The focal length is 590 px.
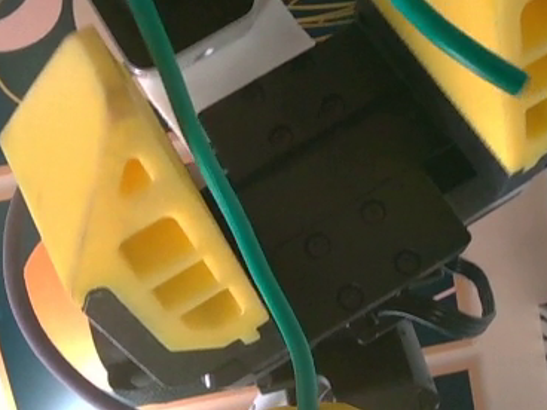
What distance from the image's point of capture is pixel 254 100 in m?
0.160

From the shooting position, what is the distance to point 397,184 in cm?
14.6

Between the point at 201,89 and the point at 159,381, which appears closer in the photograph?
the point at 159,381

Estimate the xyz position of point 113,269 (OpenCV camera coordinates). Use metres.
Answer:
(-0.024, 0.010, 0.091)

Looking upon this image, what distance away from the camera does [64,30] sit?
73.8 cm

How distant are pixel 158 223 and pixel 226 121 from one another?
0.227 feet

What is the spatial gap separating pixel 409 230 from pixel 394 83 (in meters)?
0.040

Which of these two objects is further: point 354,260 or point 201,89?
point 201,89

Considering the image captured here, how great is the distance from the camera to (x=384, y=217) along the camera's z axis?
144mm

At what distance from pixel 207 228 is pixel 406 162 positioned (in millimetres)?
73

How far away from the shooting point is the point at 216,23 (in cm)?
16.3

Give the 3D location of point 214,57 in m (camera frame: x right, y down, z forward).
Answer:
(-0.017, -0.044, 0.175)

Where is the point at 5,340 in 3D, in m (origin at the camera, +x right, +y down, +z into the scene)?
(-0.359, 0.183, 0.793)

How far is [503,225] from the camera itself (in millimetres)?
765

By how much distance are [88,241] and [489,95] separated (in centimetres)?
7.9

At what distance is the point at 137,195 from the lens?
8.4 cm

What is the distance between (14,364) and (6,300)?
90 millimetres

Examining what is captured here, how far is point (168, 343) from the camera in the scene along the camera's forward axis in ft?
0.357

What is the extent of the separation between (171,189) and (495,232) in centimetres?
74.9

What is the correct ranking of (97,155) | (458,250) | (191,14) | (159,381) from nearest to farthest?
1. (97,155)
2. (159,381)
3. (458,250)
4. (191,14)

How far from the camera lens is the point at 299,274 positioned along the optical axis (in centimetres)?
14.4

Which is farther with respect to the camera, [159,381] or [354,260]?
[354,260]

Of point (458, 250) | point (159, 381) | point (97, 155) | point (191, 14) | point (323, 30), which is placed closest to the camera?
point (97, 155)
